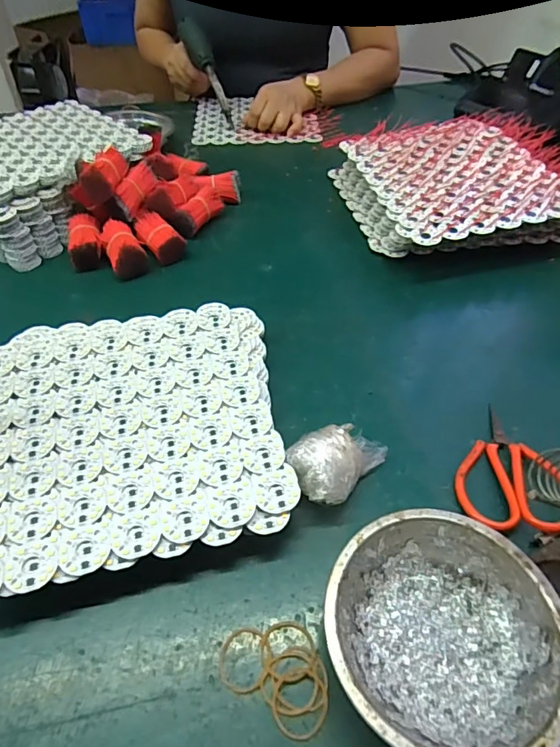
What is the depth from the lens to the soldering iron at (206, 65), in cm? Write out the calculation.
Opposite edges: (180, 22), (234, 127)
Physical size across the line of sight ≈ 19.4 cm
Size in pixels = √((234 - 180)² + (127 - 22)²) = 118 px
Focal length ≈ 480 px
Depth = focal length × physical size / size in pixels = 480 × 19.4 / 118 = 78.9 cm
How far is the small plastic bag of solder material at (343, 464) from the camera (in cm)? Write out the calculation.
Opposite edges: (361, 436), (303, 495)
Physical size across the line of sight ≈ 6.0 cm
Size in pixels = √((361 - 303)² + (495 - 436)²) = 83 px
Depth = focal length × physical size / size in pixels = 480 × 6.0 / 83 = 34.7 cm
